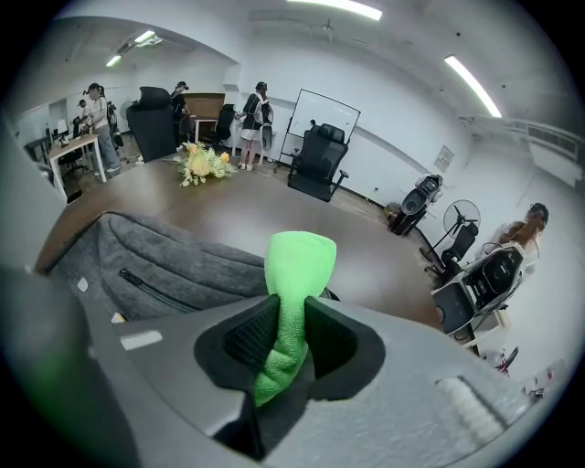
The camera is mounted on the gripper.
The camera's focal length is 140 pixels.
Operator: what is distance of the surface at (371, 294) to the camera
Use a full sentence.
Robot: Relative to the camera, the surface at (371, 294) sits at a depth of 26.5 centimeters.
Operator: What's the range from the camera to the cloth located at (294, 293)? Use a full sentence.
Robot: Along the camera's viewing axis, the cloth located at (294, 293) is 9.9 centimeters out.
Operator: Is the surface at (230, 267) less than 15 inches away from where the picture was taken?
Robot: Yes
